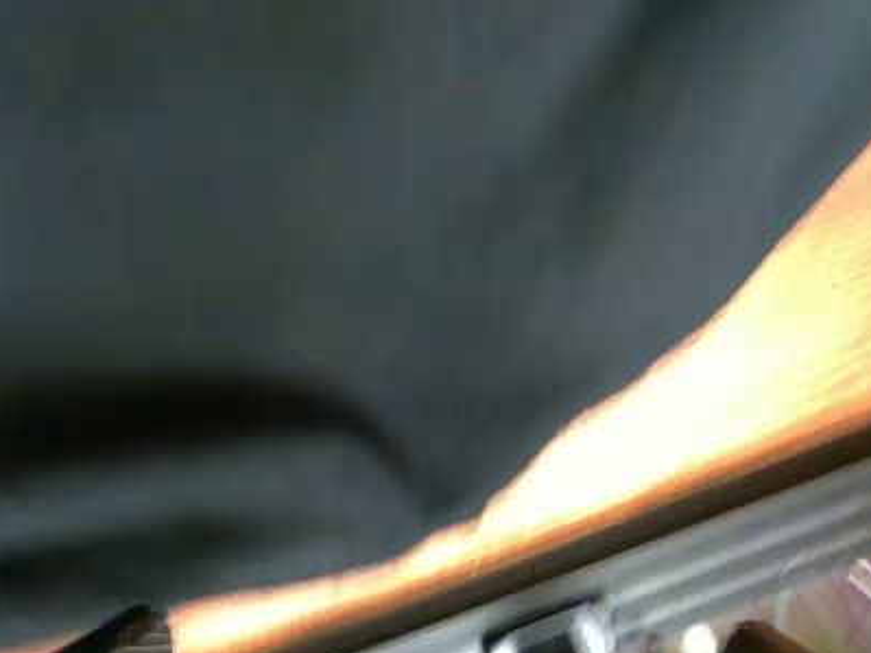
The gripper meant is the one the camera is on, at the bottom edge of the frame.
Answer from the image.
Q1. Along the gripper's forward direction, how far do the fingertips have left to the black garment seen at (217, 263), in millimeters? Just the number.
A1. 96

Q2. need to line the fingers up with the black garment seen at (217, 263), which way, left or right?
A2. left

